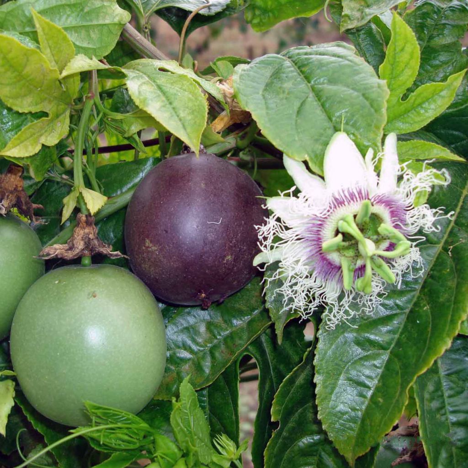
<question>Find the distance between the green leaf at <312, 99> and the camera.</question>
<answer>about 297 mm</answer>
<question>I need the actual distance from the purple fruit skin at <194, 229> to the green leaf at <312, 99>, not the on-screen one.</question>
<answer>about 62 mm</answer>
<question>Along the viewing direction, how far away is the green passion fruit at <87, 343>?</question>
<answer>about 302 mm</answer>
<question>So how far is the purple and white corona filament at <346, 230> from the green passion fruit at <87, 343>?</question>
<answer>about 98 mm</answer>
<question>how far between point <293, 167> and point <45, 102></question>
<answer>about 93 mm</answer>
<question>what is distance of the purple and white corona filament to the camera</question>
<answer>about 285 mm</answer>
